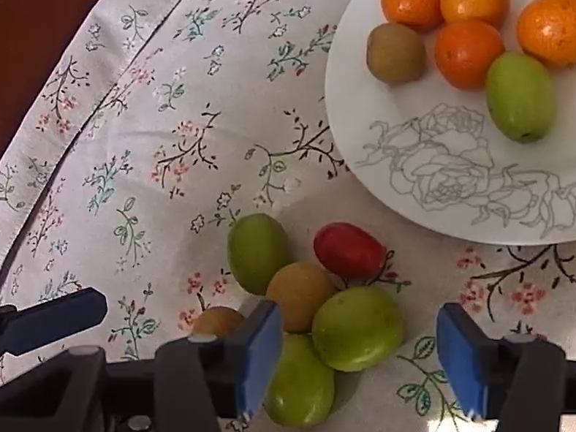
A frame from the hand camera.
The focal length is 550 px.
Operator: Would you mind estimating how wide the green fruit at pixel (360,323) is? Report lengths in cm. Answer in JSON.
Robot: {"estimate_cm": 3.2}
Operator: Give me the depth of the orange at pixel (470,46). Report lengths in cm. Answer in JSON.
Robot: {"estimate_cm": 20.8}
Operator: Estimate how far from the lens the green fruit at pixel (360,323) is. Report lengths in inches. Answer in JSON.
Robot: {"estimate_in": 7.1}
